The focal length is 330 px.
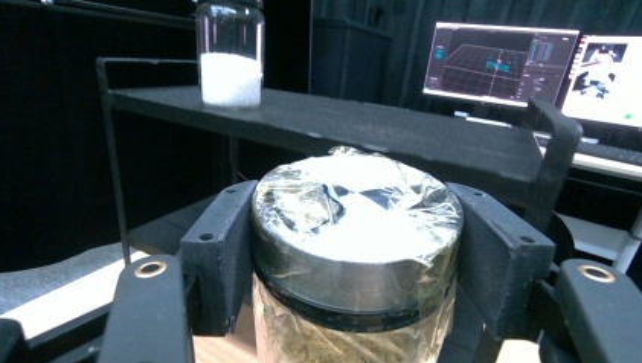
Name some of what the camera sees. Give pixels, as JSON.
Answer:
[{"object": "shelf", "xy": [342, 124]}, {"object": "foil-capped jar", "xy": [357, 250]}]

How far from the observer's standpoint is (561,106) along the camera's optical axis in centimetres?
169.3

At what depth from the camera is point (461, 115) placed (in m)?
2.011

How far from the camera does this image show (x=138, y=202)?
4.594 ft

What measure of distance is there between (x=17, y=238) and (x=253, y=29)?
4.383 ft

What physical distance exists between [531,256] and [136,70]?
4.784ft

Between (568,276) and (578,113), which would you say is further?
(578,113)

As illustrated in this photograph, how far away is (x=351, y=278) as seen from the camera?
6.8 centimetres

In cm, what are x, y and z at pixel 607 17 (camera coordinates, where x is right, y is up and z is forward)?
(145.9, 83.5, 167.7)

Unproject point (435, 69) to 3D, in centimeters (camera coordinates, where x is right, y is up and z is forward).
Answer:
(67.9, 66.5, 195.9)

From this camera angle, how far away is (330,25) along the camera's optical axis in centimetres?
169.8

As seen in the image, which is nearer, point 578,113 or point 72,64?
point 72,64

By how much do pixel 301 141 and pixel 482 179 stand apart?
13.9cm

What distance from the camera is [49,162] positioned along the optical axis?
1133 millimetres

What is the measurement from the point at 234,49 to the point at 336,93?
60.77 inches

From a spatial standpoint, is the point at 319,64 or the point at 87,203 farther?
the point at 319,64

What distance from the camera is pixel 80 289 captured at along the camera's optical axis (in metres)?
0.483

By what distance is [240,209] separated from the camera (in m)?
0.083
